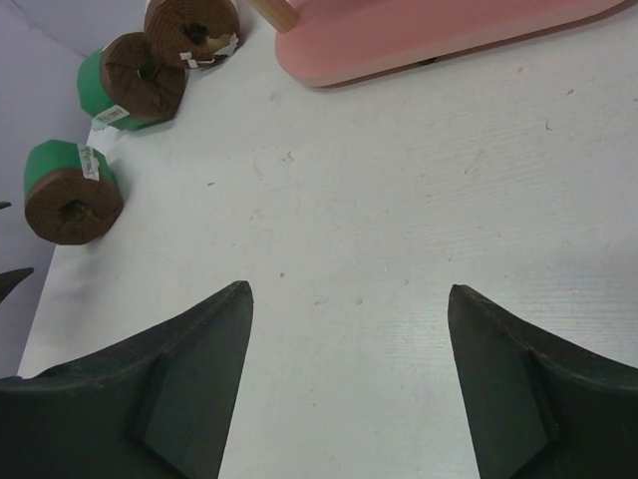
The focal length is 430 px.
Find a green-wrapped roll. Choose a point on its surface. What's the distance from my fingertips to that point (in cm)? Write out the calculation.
Where the fingertips would meet: at (349, 292), depth ≈ 14.9 cm
Green-wrapped roll: at (74, 200), depth ≈ 59.1 cm
Forward = object depth - fingertip depth = 59.1 - 14.9 = 44.2 cm
Right of the fingertips ≈ -38.8 cm
Down from the fingertips ≈ -7.2 cm
Straight-line distance = √(forward² + right² + down²) = √(44.2² + (-38.8)² + (-7.2)²) = 59.3 cm
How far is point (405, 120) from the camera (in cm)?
38.3
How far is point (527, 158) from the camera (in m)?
0.309
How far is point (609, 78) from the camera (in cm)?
29.3
